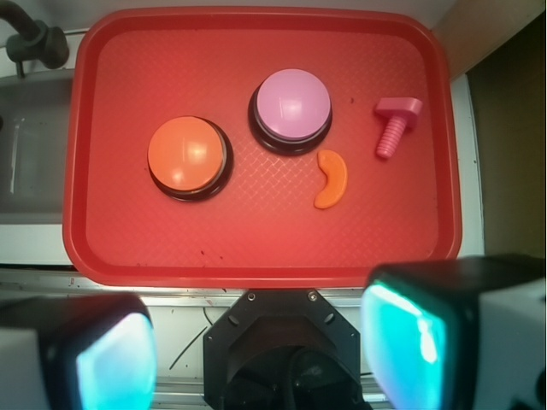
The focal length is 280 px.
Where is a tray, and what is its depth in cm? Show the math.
Pixel: (256, 248)
Endpoints: (68, 147), (455, 147)
Size in the image = 455 - 68 = 387 px
Actual size: about 41.1 cm
Distance = focal length * actual size / size in the image = 280 * 41.1 / 387 = 29.7 cm
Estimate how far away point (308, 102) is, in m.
0.27
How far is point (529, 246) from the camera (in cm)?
24.6
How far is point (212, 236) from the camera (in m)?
0.29
